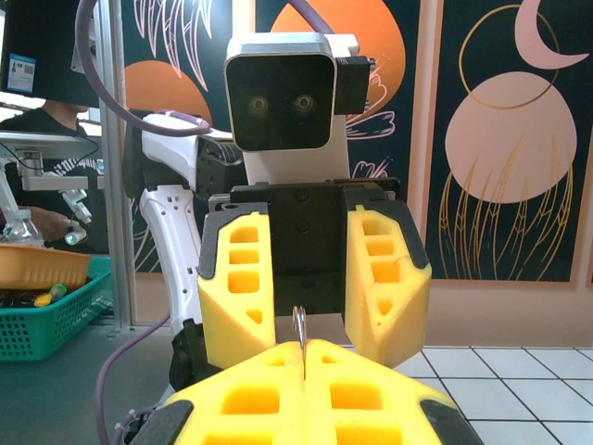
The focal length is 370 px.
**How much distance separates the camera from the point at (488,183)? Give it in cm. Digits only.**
72.7

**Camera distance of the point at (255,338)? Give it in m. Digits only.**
0.106

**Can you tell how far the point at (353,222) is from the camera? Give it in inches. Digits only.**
5.8

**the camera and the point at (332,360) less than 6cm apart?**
No

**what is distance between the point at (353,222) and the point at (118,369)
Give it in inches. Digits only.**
23.9

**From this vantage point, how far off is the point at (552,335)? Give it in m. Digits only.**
0.767

